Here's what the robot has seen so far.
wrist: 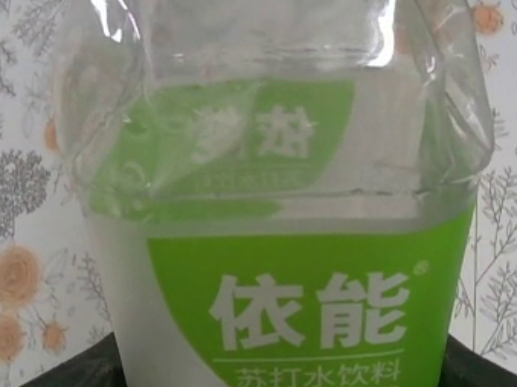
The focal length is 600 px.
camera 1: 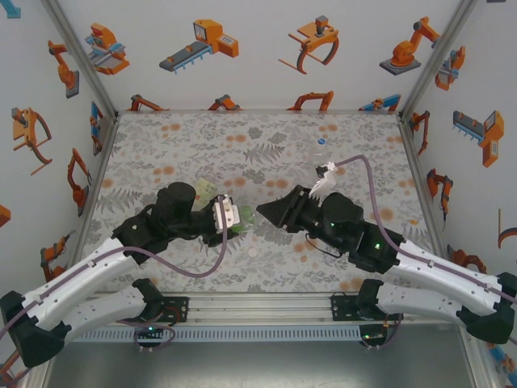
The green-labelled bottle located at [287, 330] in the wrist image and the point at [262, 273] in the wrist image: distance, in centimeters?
1.0 cm

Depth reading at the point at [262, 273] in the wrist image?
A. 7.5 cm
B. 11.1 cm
A.

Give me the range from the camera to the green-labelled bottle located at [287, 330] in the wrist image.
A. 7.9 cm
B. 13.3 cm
A.

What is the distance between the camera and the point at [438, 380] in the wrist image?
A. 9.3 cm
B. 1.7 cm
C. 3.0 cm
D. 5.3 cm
A.

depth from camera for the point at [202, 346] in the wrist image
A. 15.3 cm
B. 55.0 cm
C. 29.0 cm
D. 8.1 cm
D.

